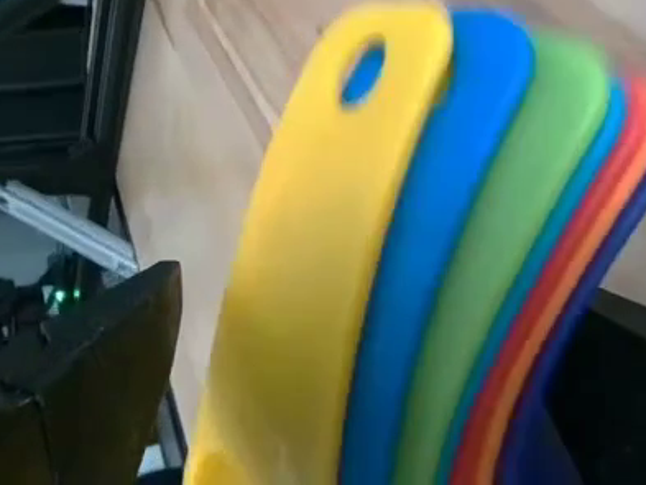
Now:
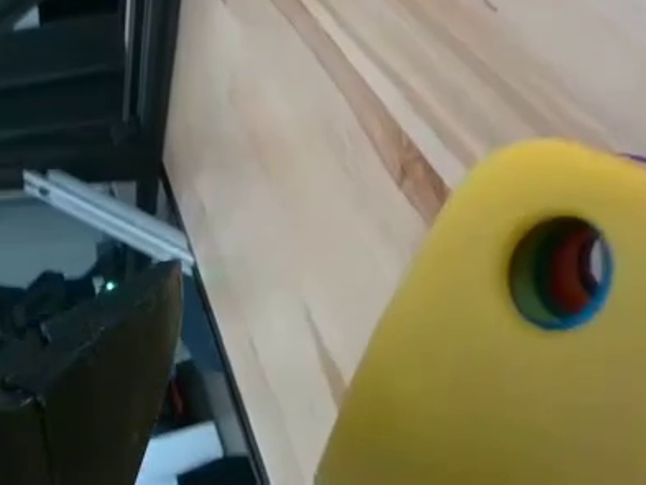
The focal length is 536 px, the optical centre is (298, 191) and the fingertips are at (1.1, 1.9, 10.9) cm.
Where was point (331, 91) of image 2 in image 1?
[248, 133]
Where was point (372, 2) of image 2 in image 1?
[278, 69]
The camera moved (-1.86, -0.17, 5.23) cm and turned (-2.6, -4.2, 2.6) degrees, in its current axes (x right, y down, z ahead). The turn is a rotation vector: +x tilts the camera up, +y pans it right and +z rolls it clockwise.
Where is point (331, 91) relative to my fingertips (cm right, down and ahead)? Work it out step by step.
Same point in image 1: (248, 133)
Lens distortion: small
Without the rotation = (248, 133) rotated by (2.6, 4.2, -2.6) degrees = (284, 110)
Parallax in x = 284 - 331 = -47 px
Pixels from centre = 284 - 298 = -14 px
Depth = (focal length * move right - pixels from centre * move ahead) / parallax = (536 * (-1.86) - (-14) * 5.23) / (-47) = (-996.96 - (-73.22)) / (-47) = -923.74 / (-47) = 19.7 cm
Right of the camera = (x - centre x) * depth / focal length = (331 - 298) * 19.7 / 536 = 1.2 cm
Down from the camera = (y - centre y) * depth / focal length = (91 - 191) * 19.7 / 536 = -3.7 cm
From the fingertips = (right, down, depth) - fingertips = (1.2, -3.7, 19.7) - (1.1, 1.9, 10.9) = (0.1, -5.6, 8.8) cm
Between the fingers? no
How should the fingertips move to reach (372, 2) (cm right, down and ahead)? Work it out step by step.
Same point in image 1: (278, 69)
Lens distortion: small
Without the rotation = (278, 69) rotated by (2.6, 4.2, -2.6) degrees = (311, 43)
Parallax in x = 311 - 372 = -61 px
Pixels from centre = 311 - 298 = 13 px
Depth = (focal length * move right - pixels from centre * move ahead) / parallax = (536 * (-1.86) - 13 * 5.23) / (-61) = (-996.96 - 67.99) / (-61) = -1064.95 / (-61) = 17.5 cm
Right of the camera = (x - centre x) * depth / focal length = (372 - 298) * 17.5 / 536 = 2.4 cm
Down from the camera = (y - centre y) * depth / focal length = (2 - 191) * 17.5 / 536 = -6.2 cm
From the fingertips = (right, down, depth) - fingertips = (2.4, -6.2, 17.5) - (1.1, 1.9, 10.9) = (1.3, -8.1, 6.6) cm
Between the fingers? no
